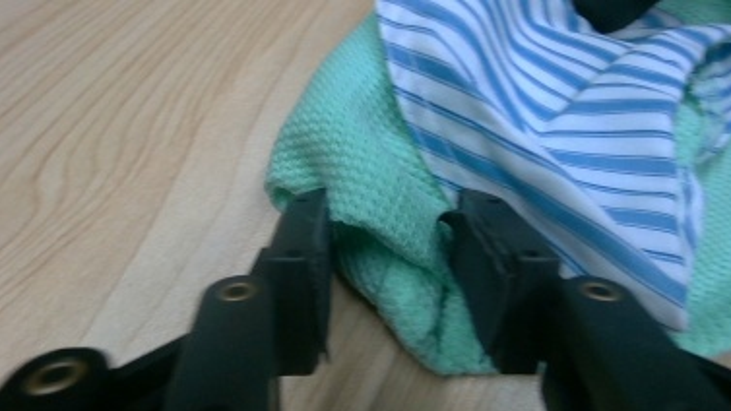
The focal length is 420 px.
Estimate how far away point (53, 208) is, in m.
0.115
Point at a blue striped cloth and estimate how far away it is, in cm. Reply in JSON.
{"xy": [540, 101], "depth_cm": 12.4}
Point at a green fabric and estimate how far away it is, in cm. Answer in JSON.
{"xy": [346, 150], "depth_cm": 9.6}
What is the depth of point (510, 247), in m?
0.074
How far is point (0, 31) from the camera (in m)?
0.146
